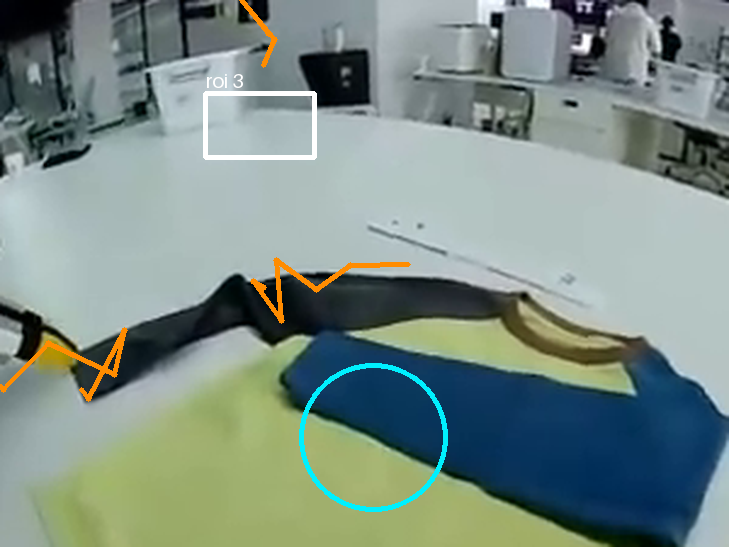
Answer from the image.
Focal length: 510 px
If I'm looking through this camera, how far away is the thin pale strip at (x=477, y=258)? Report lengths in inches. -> about 22.0 in
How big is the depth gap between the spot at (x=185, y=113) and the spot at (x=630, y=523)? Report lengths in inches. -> about 46.1 in
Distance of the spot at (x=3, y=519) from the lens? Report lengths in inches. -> about 10.4 in
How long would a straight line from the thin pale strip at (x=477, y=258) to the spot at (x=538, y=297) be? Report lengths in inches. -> about 3.9 in
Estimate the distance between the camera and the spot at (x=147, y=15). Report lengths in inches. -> about 233.3 in
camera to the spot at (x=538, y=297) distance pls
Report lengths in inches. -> about 18.9 in
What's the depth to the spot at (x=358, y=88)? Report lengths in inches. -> about 107.0 in
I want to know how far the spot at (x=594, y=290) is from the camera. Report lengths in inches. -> about 19.3 in
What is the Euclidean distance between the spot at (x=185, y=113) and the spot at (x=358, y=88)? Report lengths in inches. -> about 58.9 in
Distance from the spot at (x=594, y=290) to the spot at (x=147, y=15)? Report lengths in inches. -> about 286.9 in
